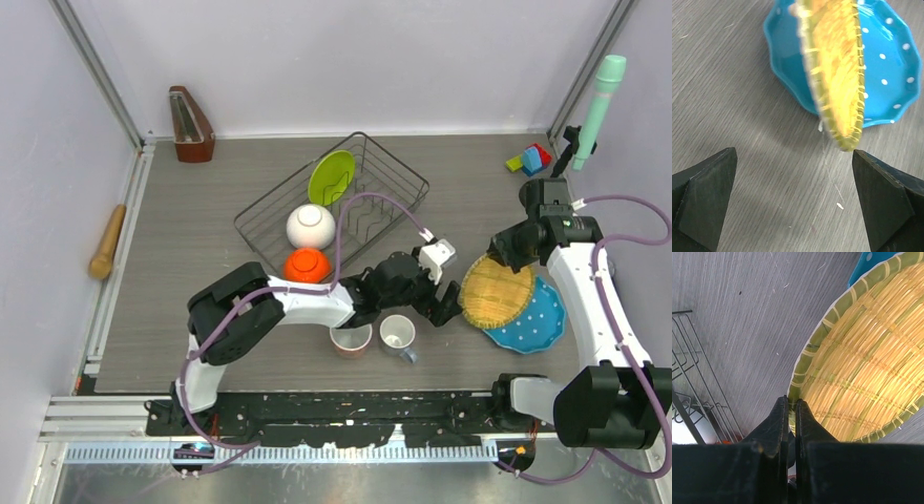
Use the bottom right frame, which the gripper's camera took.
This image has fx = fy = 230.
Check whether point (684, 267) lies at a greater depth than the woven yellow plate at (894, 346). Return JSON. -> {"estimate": true}
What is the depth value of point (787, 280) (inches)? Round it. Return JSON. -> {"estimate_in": 10}
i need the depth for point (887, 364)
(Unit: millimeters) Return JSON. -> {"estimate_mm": 189}
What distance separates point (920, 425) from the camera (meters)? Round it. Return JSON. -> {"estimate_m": 0.29}
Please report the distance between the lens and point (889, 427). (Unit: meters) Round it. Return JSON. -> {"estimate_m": 0.22}
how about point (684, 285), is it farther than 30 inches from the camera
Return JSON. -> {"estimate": false}
